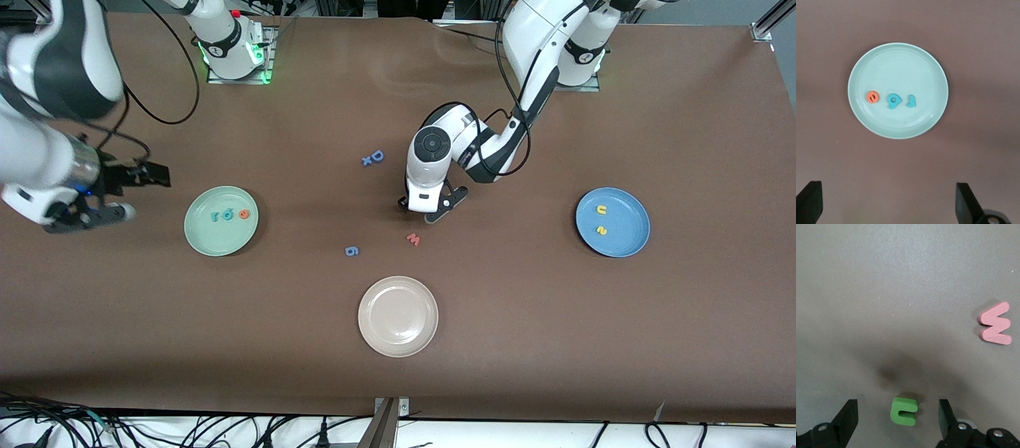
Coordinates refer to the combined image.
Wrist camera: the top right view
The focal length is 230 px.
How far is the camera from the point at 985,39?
430mm

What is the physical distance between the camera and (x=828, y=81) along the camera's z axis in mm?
473

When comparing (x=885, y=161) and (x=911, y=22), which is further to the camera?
(x=885, y=161)

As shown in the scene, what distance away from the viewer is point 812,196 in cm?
13.6

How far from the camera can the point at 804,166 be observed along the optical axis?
553 millimetres

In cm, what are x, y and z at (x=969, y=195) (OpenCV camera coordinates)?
(3.5, 4.7, 13.0)

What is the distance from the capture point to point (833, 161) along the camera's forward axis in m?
0.545

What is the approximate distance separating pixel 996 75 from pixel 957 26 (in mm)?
123

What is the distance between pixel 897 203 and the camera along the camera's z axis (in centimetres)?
58.3

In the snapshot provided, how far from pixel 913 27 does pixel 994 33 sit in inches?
6.05

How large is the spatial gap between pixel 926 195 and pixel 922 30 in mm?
389

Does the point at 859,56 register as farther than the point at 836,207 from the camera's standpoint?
No

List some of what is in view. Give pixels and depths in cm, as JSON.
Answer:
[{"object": "green plate", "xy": [899, 66], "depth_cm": 45.1}]

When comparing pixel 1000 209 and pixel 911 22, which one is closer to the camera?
pixel 911 22

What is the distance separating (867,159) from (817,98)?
178 millimetres

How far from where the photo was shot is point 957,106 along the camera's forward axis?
1.579 ft

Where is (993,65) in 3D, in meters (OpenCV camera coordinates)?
(0.170, -0.092, 0.448)

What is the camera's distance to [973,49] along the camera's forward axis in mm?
437
